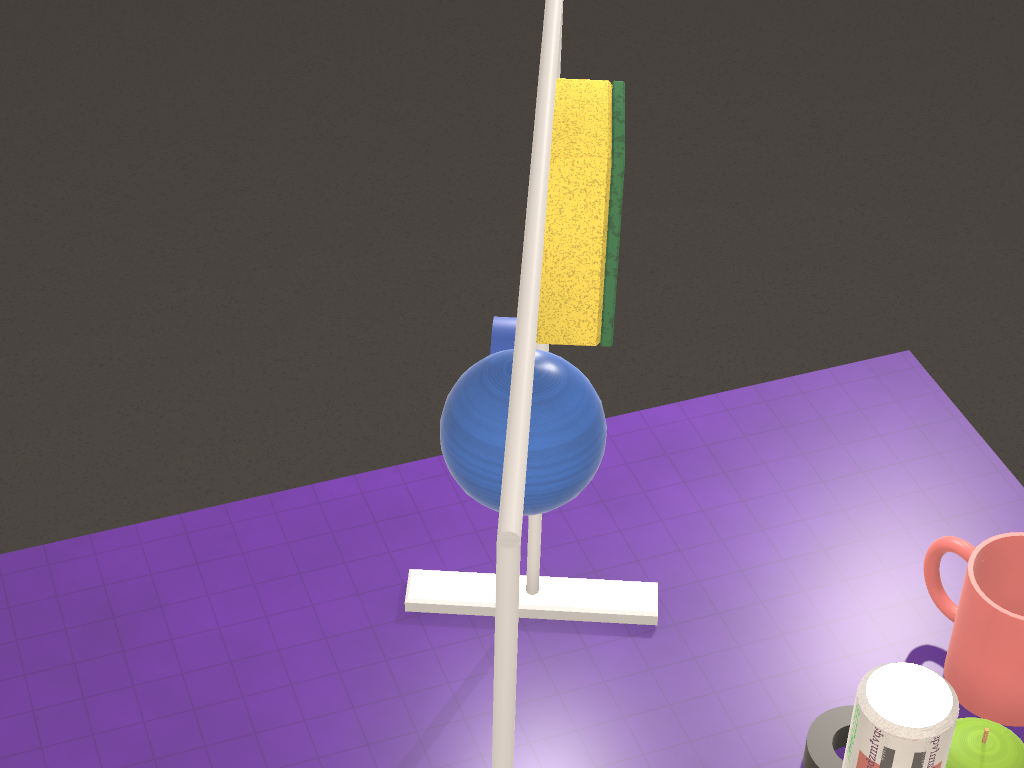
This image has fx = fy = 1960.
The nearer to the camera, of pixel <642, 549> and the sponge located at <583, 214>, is the sponge located at <583, 214>.
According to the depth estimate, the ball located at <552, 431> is 75 cm from the camera.
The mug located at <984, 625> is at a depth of 115 cm.
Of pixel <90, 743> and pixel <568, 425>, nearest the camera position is pixel <568, 425>.
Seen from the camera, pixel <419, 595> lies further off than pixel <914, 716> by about 23 cm.
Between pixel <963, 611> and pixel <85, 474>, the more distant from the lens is pixel <85, 474>.
